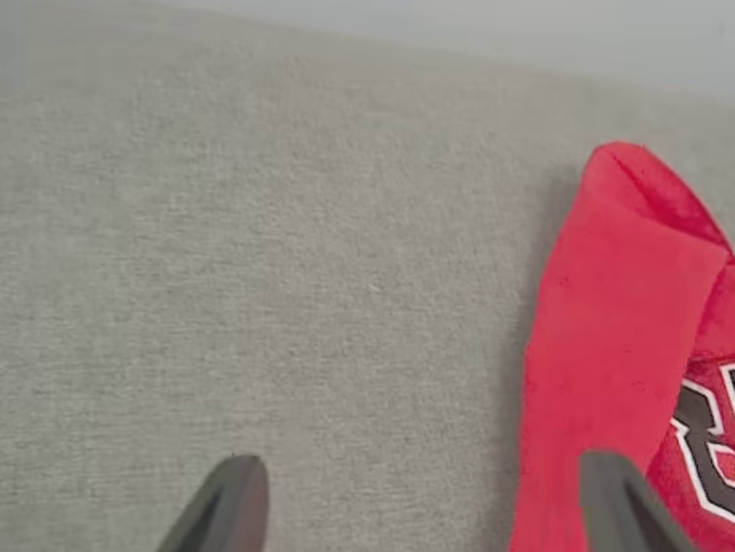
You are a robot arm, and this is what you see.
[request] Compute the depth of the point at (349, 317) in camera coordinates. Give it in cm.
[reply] 30.4cm
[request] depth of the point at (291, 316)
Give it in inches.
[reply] 11.8in
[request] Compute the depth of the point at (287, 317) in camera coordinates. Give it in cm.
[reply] 29.7cm
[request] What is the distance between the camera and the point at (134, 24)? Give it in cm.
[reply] 40.5cm
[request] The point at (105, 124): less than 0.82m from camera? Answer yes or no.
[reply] Yes
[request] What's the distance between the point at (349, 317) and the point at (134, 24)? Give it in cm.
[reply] 19.6cm
